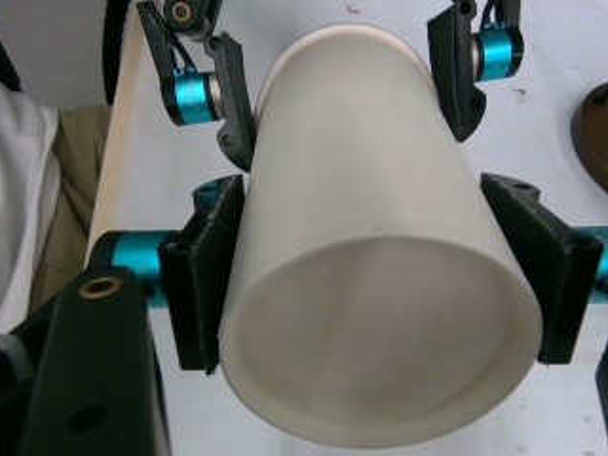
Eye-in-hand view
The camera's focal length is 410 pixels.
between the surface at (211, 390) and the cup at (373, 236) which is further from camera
the surface at (211, 390)
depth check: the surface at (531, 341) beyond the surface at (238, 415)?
no
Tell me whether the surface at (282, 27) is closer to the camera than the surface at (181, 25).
no
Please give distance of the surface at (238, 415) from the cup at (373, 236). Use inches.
5.8 inches
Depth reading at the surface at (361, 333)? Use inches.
3.1 inches
